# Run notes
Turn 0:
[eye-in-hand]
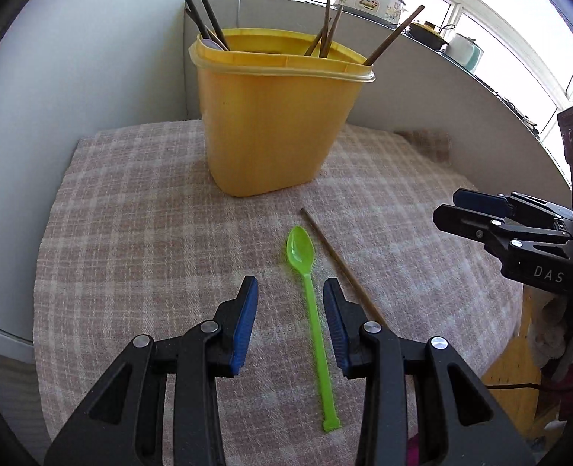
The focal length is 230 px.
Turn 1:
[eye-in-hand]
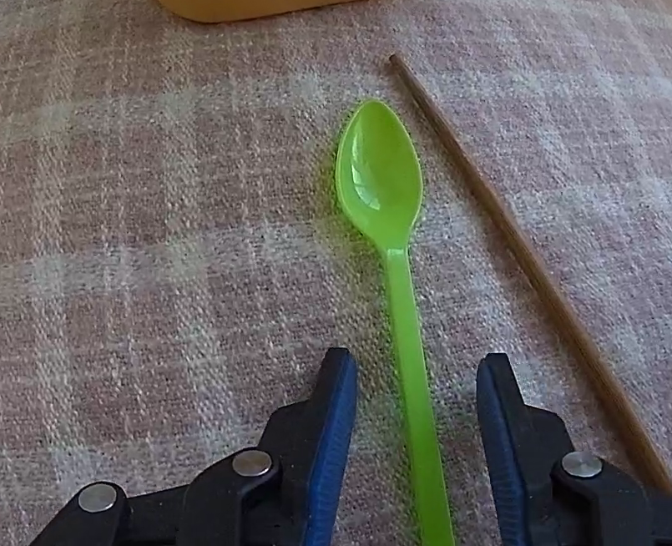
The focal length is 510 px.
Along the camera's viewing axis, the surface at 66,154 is 131 mm out.
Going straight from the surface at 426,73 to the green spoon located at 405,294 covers 79 mm.
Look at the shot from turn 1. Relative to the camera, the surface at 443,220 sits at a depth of 142 mm.
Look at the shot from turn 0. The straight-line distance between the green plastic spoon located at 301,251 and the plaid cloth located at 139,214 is 157 mm.
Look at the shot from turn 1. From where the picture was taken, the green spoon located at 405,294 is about 129 mm away.
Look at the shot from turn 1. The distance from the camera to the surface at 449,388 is 127 mm.
